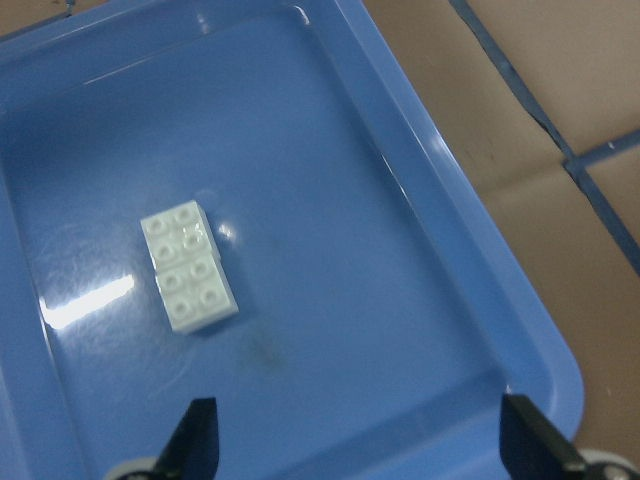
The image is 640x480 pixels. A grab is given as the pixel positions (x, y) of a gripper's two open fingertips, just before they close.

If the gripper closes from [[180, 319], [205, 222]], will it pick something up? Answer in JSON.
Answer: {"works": false, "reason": "too_narrow"}

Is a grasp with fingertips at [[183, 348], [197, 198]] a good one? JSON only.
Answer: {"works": true}

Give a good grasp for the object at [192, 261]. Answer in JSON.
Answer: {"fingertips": [[145, 288], [240, 251]]}

